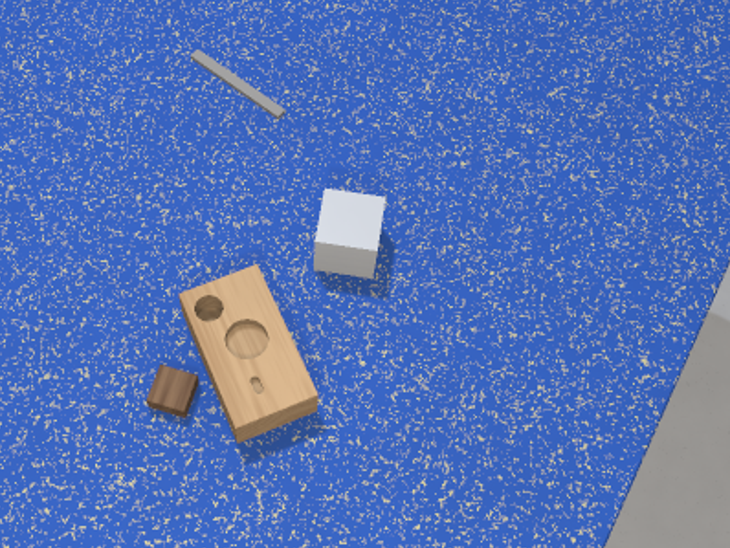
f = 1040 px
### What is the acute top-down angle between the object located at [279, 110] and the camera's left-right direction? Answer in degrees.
38

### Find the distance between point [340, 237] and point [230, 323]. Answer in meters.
0.109

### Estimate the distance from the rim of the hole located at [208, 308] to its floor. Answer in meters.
0.023

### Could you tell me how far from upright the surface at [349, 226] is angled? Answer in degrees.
90

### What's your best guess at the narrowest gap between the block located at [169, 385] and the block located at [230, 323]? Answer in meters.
0.009

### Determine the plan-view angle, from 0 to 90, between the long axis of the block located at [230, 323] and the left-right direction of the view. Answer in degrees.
65

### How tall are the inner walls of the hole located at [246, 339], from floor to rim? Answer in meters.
0.009

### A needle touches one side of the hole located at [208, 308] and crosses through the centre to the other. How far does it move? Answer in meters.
0.022

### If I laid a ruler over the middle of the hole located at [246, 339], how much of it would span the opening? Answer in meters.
0.033

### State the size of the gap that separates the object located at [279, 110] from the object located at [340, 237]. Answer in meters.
0.107

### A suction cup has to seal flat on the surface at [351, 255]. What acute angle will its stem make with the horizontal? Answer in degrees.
1

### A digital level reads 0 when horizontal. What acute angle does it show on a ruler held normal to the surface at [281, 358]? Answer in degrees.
90

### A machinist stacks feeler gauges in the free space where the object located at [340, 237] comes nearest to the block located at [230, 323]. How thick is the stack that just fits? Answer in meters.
0.046

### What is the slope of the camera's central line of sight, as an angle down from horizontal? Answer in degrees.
63

